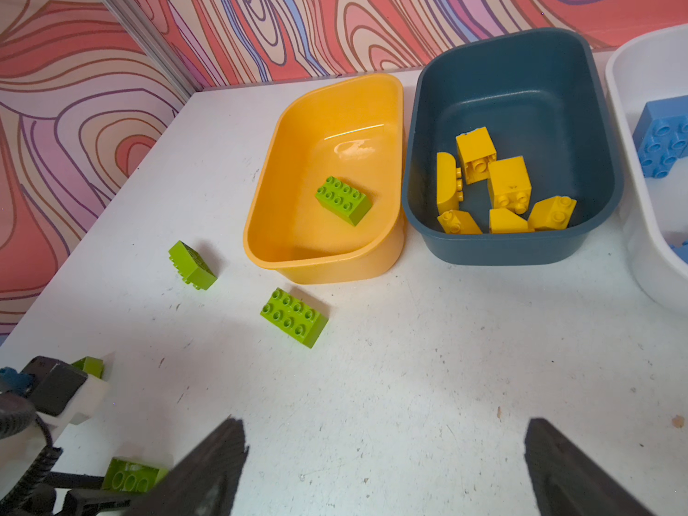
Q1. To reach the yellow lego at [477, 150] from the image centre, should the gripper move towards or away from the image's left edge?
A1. away from

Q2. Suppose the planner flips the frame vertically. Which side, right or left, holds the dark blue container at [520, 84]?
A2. right

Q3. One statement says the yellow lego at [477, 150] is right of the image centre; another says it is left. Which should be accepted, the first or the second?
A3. the first

